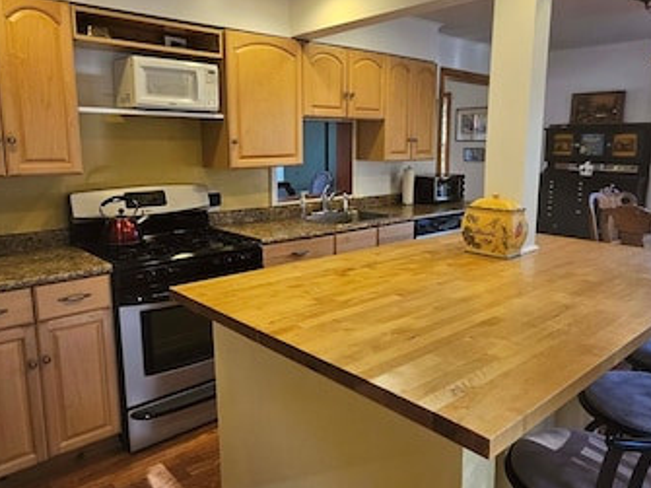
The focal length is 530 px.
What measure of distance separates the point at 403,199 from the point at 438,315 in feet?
9.66

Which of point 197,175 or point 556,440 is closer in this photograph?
point 556,440

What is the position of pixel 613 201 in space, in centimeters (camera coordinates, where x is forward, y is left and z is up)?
(338, -191, 28)

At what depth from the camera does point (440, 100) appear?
4321 millimetres

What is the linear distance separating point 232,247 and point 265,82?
101 centimetres

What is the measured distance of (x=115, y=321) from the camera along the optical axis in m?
2.29

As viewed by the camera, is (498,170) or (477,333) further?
(498,170)

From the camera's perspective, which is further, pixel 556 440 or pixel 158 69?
pixel 158 69

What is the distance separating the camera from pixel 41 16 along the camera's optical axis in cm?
227

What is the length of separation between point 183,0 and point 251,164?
2.95ft

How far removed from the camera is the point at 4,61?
2206 millimetres

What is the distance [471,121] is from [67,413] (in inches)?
204

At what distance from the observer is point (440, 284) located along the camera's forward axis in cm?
155

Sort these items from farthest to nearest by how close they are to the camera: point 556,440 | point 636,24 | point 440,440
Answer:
point 636,24
point 556,440
point 440,440

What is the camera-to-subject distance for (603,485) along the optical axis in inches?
38.9

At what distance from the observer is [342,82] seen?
3.37 meters

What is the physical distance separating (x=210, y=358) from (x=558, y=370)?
194cm

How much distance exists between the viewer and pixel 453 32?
13.5 feet

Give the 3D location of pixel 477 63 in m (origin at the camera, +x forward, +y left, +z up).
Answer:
(4.57, -1.35, 1.61)

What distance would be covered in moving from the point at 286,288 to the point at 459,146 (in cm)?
515

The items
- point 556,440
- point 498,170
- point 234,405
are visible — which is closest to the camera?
point 556,440

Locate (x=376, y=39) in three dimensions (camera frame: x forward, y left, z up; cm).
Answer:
(353, -35, 139)

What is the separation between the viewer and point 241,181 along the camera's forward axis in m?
3.31
